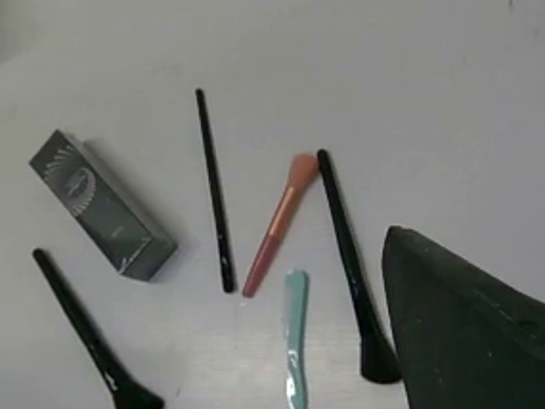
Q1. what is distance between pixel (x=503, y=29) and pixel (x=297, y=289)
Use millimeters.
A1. 241 millimeters

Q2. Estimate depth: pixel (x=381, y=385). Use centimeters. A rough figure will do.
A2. 53 centimeters

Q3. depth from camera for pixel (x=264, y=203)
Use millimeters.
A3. 589 millimeters

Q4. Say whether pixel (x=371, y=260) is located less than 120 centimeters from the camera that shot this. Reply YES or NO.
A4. YES

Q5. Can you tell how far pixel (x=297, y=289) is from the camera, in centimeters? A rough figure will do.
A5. 56 centimeters

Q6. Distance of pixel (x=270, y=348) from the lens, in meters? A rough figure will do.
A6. 0.56 meters

